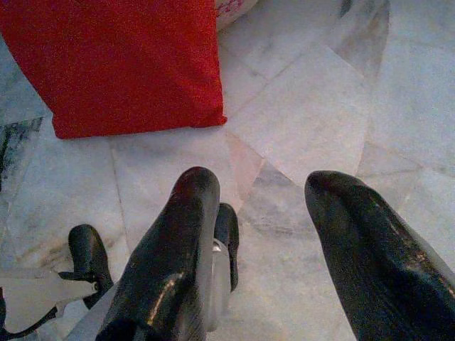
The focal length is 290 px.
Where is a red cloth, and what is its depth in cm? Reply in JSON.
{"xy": [121, 67], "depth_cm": 46.9}
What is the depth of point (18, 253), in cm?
65.1
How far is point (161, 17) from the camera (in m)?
0.415
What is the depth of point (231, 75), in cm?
66.3
